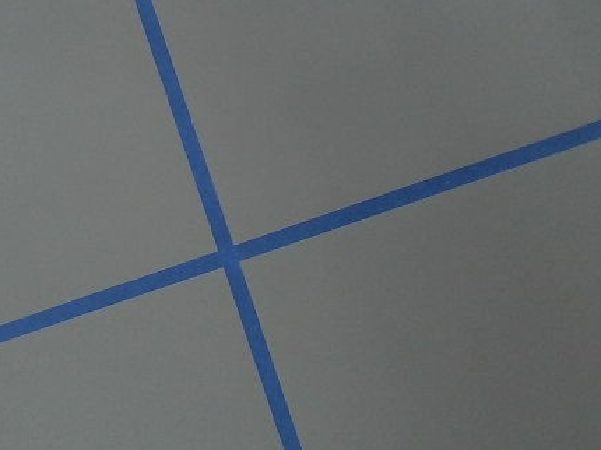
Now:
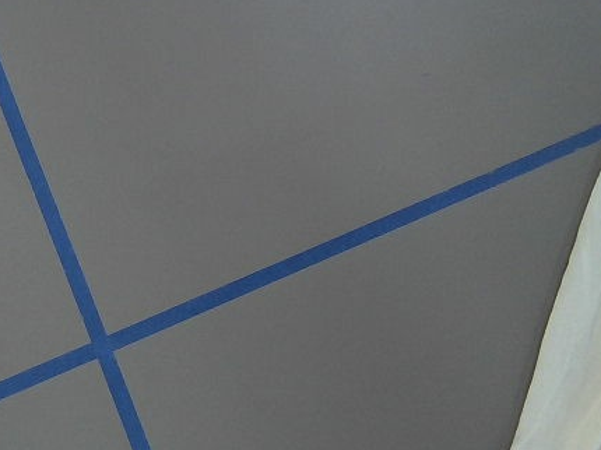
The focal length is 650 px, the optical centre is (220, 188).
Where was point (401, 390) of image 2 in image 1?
[543, 327]
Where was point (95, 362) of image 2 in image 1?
[221, 271]
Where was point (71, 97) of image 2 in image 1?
out of view
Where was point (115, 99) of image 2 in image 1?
[253, 1]
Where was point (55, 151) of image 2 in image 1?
[189, 54]
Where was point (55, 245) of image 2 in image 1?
[185, 150]
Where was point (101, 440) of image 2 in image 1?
[223, 348]
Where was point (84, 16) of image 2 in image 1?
out of view
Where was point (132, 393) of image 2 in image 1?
[256, 304]
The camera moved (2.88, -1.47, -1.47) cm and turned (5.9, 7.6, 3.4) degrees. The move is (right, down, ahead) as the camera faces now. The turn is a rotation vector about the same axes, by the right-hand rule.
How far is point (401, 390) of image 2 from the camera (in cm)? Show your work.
Match in image 1: (543, 327)
Lens distortion: small
Corrected for the turn = (543, 327) rotated by (-5.9, -7.6, -3.4) degrees = (457, 372)
Shift in x = 457 - 401 = 56 px
Pixels from centre = 457 - 220 = 237 px
Depth = (focal length * move right - pixels from centre * move ahead) / shift = (650 * 2.88 - 237 * (-1.47)) / 56 = (1872 - (-348.39)) / 56 = 2220.39 / 56 = 39.6 cm
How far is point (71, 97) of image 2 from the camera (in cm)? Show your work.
Match in image 1: out of view, so can't triangulate
Estimated depth ~ 41.7 cm
